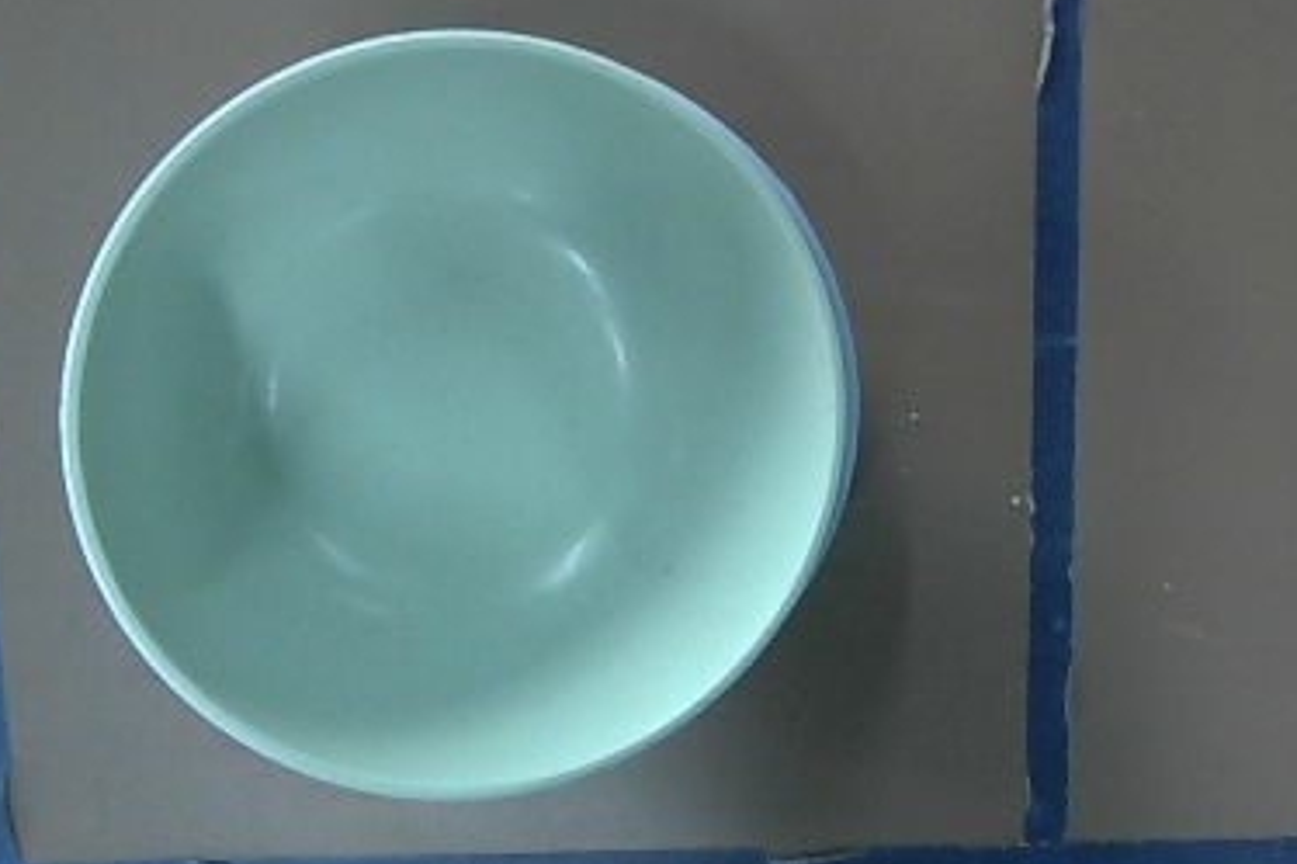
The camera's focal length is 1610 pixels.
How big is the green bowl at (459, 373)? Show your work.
Physical size ≈ 13.7 cm
Edge pixels: (105, 241), (800, 588)
Size in the image = sqrt((800 - 105)^2 + (588 - 241)^2) = 777 px
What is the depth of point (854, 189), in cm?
34.8
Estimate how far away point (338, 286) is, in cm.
32.6
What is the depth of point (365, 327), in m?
0.332
